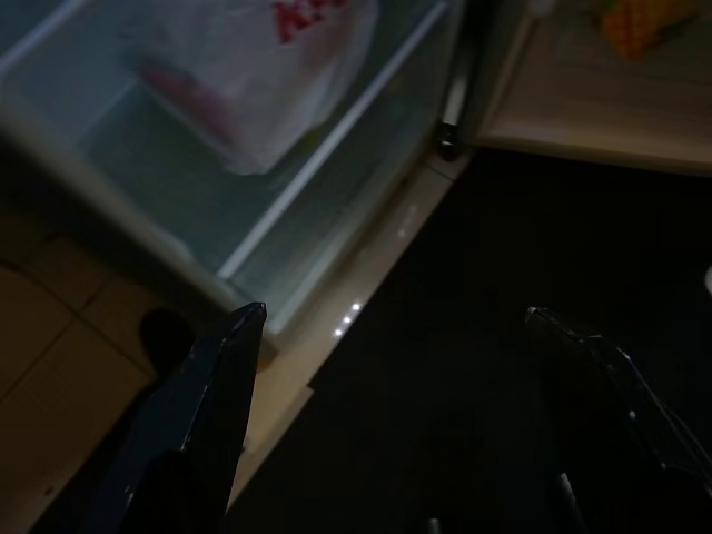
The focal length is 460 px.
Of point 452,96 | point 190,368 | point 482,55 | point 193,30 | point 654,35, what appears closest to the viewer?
point 190,368

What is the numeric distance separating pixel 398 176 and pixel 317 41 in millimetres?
313

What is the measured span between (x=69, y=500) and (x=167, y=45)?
24.73 inches

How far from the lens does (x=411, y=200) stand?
2.569 ft

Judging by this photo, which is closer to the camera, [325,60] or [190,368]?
[190,368]

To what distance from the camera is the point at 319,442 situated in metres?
0.647

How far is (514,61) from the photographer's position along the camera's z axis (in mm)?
590

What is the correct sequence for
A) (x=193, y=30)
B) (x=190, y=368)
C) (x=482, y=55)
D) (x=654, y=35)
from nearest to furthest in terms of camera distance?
(x=190, y=368), (x=193, y=30), (x=654, y=35), (x=482, y=55)

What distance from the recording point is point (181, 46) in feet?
1.320

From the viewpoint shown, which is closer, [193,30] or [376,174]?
[193,30]

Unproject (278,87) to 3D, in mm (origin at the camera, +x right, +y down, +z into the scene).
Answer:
(-81, -175, 442)

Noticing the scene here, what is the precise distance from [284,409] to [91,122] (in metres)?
0.445

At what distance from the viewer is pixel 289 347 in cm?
69.4

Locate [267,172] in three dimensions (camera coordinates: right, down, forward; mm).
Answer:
(-99, -98, 477)

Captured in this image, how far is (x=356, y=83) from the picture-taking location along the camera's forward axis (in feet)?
1.689

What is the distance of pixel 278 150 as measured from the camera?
1.538 ft

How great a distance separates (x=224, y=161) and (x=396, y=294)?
358mm

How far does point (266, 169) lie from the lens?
0.471 m

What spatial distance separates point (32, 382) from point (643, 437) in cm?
83.8

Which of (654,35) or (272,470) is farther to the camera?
(272,470)

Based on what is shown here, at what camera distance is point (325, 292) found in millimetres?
726

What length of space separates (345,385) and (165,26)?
503 mm

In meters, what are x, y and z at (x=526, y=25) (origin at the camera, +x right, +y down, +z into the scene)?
(0.193, -0.282, 0.525)
